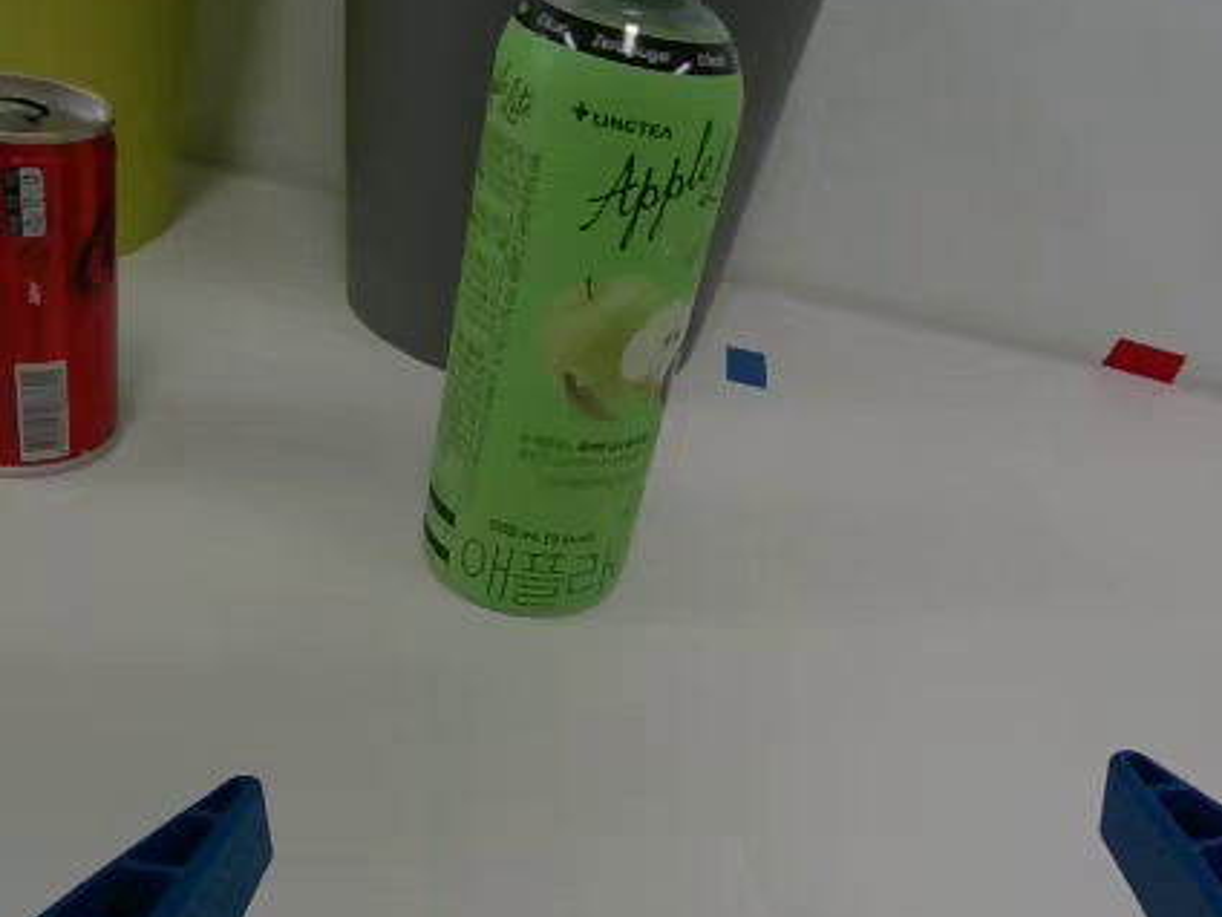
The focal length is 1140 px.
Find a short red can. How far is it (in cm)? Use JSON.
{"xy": [53, 281], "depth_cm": 30.4}
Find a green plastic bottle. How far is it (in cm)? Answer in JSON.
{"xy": [577, 281], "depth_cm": 27.7}
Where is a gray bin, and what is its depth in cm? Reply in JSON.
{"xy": [474, 4], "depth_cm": 37.2}
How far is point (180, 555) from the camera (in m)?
0.32
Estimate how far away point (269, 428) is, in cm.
38.5
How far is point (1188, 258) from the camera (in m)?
0.61
